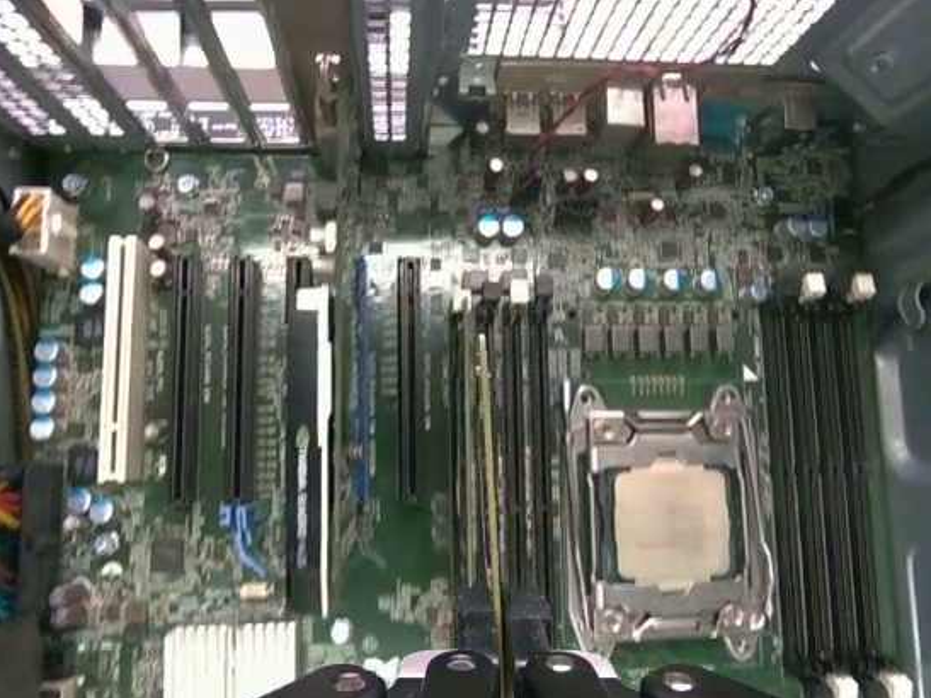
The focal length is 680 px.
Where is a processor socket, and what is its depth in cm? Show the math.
Location: (668, 550)
Edges: (665, 637), (671, 412)
Size in pixels = sqrt((671 - 665)^2 + (637 - 412)^2) = 225 px
Physical size: about 8.2 cm
Depth = focal length * physical size / size in pixels = 680 * 8.2 / 225 = 24.8 cm
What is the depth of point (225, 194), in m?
0.257
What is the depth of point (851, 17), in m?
0.211
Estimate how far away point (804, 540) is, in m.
0.256
